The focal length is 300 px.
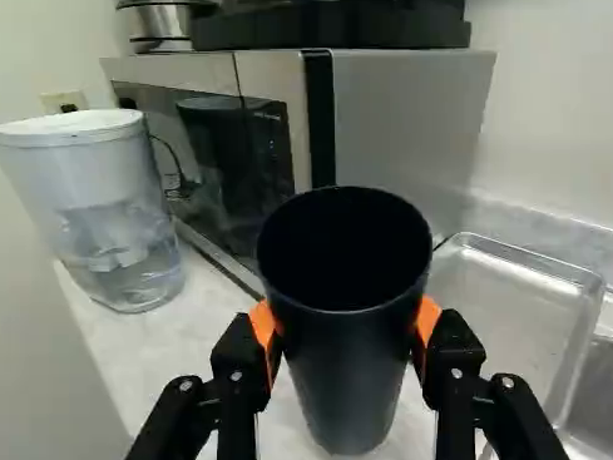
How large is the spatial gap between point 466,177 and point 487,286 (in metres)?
0.188

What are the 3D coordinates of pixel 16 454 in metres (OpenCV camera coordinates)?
(-0.739, 0.575, 0.798)

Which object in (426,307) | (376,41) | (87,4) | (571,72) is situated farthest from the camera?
(87,4)

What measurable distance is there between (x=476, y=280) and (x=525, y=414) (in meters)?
0.429

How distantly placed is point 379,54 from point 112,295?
0.464 m

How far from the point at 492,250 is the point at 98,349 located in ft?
2.080

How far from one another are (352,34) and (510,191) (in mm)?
423

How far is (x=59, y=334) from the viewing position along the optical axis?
758mm

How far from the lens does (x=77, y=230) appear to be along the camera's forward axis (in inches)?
15.85

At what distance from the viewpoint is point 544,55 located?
0.417 m

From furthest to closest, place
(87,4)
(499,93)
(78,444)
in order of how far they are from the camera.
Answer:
1. (78,444)
2. (87,4)
3. (499,93)

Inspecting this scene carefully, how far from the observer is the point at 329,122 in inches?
9.54

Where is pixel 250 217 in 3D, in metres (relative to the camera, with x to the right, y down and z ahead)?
(-0.065, -0.014, 0.366)

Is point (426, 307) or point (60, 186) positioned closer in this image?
point (426, 307)

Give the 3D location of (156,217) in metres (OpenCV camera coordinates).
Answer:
(-0.203, -0.015, 0.439)

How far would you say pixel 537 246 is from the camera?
0.481m

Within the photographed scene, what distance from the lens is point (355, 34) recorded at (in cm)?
27.6

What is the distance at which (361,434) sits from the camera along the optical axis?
6.58 inches

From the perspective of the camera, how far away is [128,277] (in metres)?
0.446

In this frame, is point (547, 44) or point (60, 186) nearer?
point (60, 186)

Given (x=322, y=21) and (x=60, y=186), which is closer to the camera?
(x=322, y=21)

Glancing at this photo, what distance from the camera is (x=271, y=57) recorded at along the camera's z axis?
23.2 centimetres

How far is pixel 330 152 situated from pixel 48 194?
0.330 m
